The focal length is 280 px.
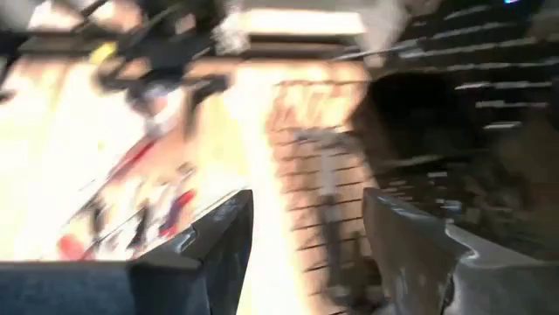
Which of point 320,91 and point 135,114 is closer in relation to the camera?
point 135,114

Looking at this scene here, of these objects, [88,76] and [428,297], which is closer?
[428,297]

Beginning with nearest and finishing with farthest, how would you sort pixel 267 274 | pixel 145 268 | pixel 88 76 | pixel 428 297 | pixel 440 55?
pixel 145 268 → pixel 428 297 → pixel 440 55 → pixel 267 274 → pixel 88 76

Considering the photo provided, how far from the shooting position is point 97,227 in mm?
410

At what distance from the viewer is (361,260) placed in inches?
17.08

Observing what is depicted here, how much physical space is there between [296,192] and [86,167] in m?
0.348

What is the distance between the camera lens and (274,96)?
1.953ft

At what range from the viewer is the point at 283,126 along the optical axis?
55.9 cm

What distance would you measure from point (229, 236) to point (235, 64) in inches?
23.71

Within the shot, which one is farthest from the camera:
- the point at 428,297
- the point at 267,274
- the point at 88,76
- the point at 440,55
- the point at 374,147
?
the point at 88,76

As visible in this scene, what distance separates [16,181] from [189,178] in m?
0.256

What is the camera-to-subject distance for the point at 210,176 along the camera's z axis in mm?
481

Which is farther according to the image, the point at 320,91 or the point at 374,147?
the point at 320,91

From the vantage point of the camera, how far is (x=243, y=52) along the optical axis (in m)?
0.628

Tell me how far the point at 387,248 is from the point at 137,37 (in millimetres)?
377

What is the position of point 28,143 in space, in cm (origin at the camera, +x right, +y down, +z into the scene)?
(-41.1, -2.0, 46.2)

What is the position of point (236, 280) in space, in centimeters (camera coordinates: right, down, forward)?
(-1.2, 3.7, 8.3)

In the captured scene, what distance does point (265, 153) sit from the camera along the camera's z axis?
520mm

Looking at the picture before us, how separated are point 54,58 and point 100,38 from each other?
9.4cm

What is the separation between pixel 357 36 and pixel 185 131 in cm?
48.9

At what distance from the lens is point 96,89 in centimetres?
53.8

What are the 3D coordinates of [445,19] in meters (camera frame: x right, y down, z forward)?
(0.196, -0.158, 0.328)

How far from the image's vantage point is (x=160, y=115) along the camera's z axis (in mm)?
490
